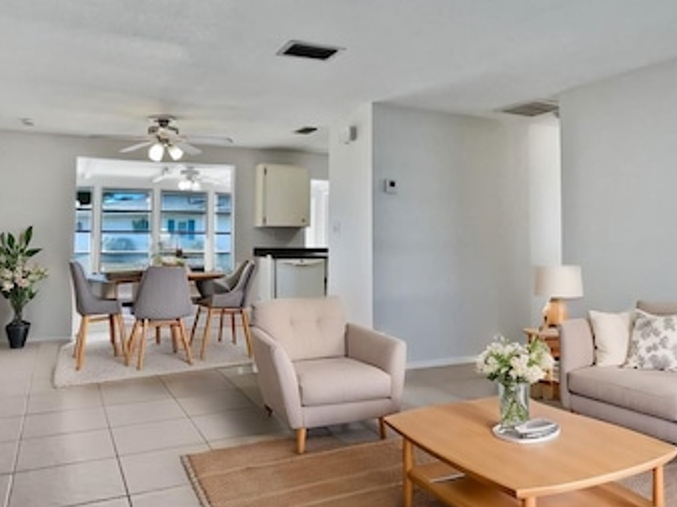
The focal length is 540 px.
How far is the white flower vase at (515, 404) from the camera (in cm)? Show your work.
Edge pixels: (513, 382), (513, 429)
Actual size ~ 20.6 cm
Size in the image = 429 - 382 = 47 px
Distance = focal length * actual size / size in the image = 540 * 20.6 / 47 = 236.7 cm
